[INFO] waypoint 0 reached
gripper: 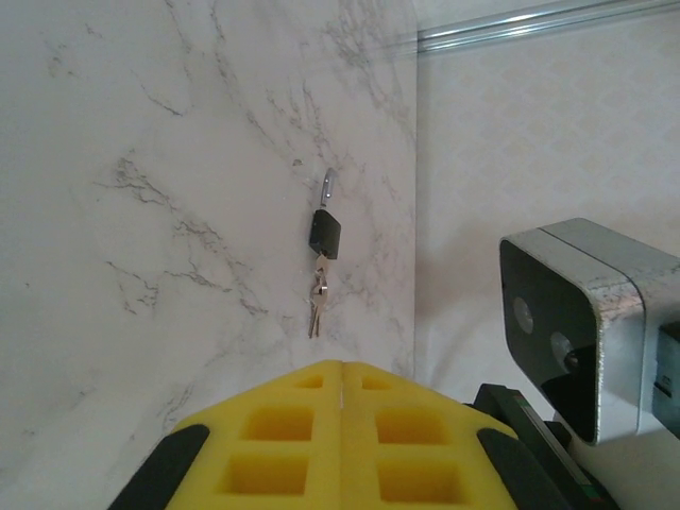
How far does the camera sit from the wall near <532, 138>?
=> 26.8 inches
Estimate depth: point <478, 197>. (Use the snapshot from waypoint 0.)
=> 27.6 inches
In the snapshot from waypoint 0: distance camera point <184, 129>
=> 7.3 inches
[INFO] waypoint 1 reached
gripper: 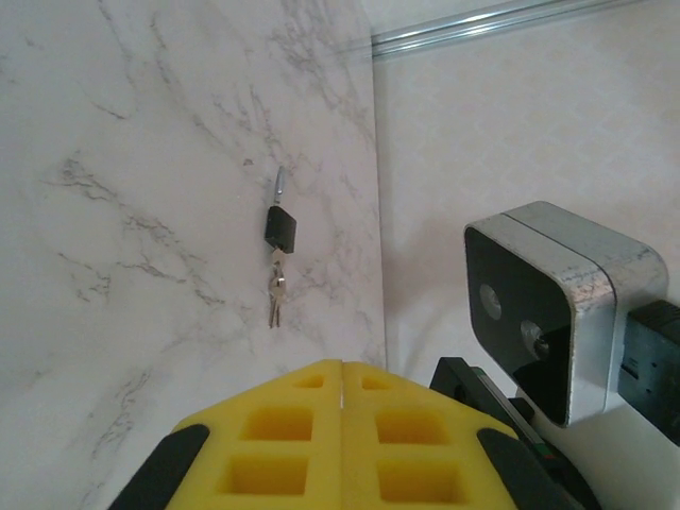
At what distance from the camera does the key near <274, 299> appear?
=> 12.9 inches
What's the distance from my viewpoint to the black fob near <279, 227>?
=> 12.8 inches
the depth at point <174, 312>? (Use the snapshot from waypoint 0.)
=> 7.1 inches
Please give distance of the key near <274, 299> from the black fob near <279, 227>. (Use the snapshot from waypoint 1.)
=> 2.2 inches
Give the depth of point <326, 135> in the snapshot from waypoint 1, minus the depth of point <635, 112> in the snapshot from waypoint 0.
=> -6.1 inches
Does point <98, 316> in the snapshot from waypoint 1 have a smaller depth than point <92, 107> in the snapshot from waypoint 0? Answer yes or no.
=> no
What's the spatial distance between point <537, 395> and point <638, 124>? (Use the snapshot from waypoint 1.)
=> 28.5 inches
